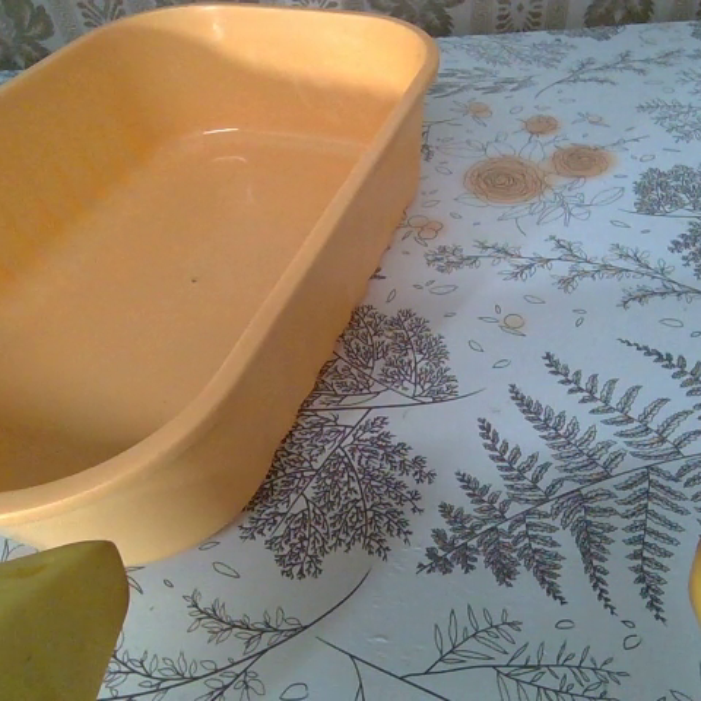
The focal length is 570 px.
**What's the left-right, up-down, front-back correction to get the jaws on the orange tub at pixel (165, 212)? [inches] Reply in plain English.**
4 inches left, 1 inch up and 8 inches forward, gripper frame.

